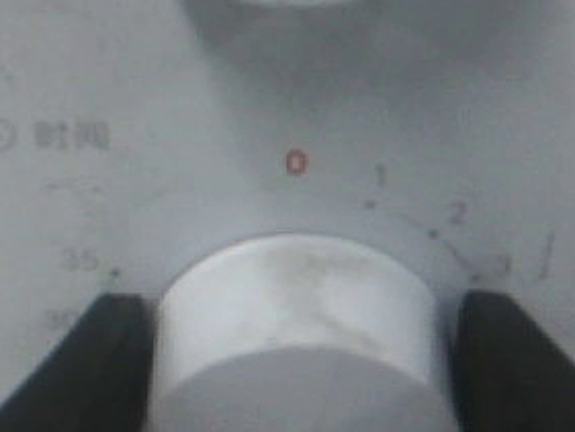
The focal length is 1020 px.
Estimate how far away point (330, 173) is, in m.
0.11
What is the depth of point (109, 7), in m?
0.10
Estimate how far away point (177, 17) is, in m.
0.10
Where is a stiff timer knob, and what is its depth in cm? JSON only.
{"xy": [287, 398], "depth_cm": 10.6}
